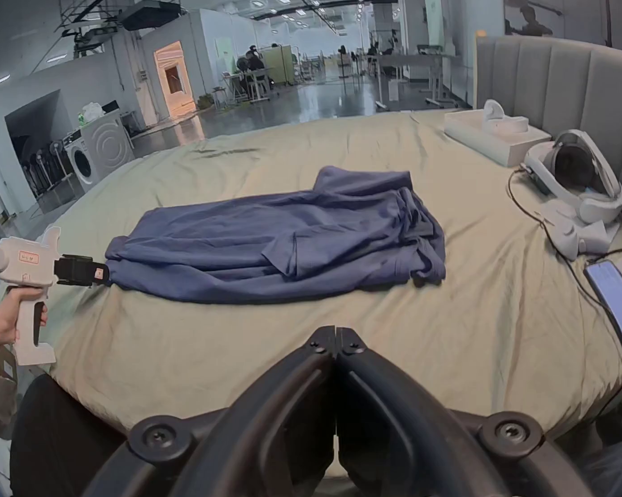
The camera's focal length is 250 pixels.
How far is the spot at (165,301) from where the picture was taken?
35.9 cm.
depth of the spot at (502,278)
28.0 cm.
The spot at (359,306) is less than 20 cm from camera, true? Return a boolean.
False
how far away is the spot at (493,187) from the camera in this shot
43.2 cm.
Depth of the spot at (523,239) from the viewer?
31.8 cm.
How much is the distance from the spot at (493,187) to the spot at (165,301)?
64.5 cm.
